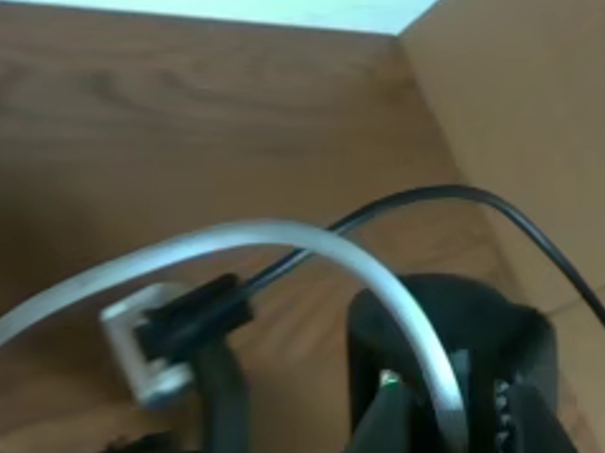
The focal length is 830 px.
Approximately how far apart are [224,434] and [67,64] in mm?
475

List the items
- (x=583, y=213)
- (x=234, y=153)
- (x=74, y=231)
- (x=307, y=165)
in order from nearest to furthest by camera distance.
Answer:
(x=74, y=231) < (x=234, y=153) < (x=307, y=165) < (x=583, y=213)

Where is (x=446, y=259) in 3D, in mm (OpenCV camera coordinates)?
(163, 37, 921)

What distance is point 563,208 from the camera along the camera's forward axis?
941mm

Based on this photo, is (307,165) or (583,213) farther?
(583,213)

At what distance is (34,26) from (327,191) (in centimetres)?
30.9

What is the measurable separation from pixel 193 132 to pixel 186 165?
3.8 cm

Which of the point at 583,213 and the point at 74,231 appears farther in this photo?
the point at 583,213

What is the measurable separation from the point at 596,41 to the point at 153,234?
52.7 centimetres

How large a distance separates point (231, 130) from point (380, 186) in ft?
0.63

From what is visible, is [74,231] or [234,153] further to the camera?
[234,153]

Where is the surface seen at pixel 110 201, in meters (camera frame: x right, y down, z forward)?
(-0.145, -0.022, 0.681)

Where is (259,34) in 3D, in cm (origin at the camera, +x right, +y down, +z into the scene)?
(-4.4, -20.8, 89.5)

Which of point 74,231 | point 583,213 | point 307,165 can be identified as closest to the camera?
point 74,231

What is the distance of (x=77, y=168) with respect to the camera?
67.6 centimetres

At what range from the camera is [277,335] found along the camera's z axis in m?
0.72

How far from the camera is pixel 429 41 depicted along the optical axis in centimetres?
104.2

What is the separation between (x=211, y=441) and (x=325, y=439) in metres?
0.40

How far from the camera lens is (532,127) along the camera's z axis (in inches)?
37.50

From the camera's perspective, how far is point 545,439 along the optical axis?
7.7 cm

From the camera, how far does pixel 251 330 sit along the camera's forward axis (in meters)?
0.71

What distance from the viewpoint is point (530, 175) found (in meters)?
0.97

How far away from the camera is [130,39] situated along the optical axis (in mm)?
771
